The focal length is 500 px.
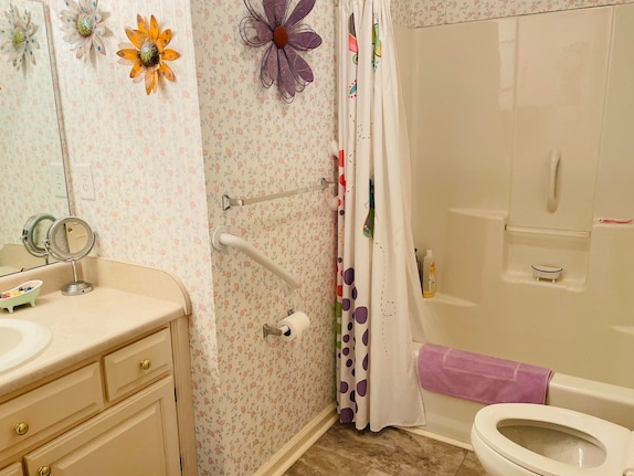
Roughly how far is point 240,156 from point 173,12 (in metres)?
0.45

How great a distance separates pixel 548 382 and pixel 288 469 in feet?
3.37

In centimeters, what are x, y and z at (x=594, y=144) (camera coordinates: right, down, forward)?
(129, -44, 232)

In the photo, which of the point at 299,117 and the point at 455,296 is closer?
the point at 299,117

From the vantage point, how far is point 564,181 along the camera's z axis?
2.41m

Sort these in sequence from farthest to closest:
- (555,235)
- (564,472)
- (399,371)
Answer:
(555,235), (399,371), (564,472)

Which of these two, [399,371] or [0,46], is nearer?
[0,46]

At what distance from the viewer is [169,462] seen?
164cm

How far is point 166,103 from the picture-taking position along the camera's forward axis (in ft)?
4.93

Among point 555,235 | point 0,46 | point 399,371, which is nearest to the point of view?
point 0,46

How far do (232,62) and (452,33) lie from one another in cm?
148

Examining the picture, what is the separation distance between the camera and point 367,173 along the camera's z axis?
6.46 feet

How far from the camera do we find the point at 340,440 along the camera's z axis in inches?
84.4

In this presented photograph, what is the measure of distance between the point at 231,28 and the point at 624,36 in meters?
1.76

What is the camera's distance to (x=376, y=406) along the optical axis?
2110 mm

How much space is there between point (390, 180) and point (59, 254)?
4.00ft

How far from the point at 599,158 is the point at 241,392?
6.25ft

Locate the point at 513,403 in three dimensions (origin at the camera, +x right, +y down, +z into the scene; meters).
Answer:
(0.67, 0.57, 1.73)

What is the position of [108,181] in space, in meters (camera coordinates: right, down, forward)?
(-0.71, -0.19, 1.72)

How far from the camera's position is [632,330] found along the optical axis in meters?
2.29

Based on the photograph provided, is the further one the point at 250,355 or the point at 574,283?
the point at 574,283

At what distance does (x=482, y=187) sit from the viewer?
103 inches

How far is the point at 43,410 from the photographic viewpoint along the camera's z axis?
4.08 ft
